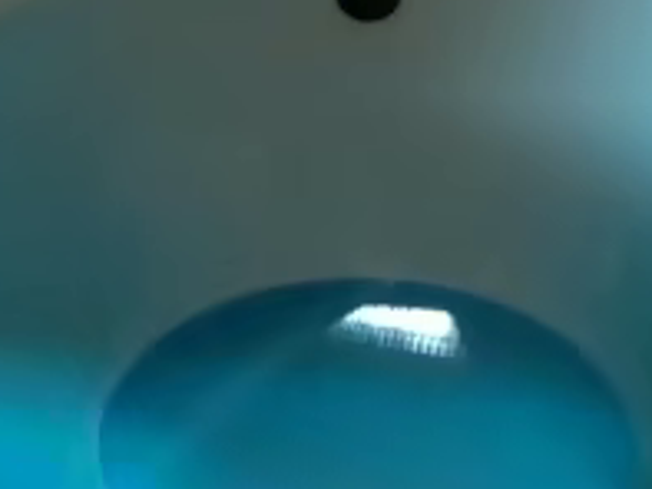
Between the surface at 514,37 and the surface at 312,484, the one lying at greater depth is the surface at 312,484.
The camera is separated from the surface at 210,299 by 7.2 cm.
From the viewpoint of this photo, the surface at 177,226 is 6.9 cm away.
The segment joining the surface at 451,315 and the surface at 312,484 has a length of 1.9 cm.
The direct distance between the surface at 216,480 and the surface at 210,299 works out to 1.7 cm.
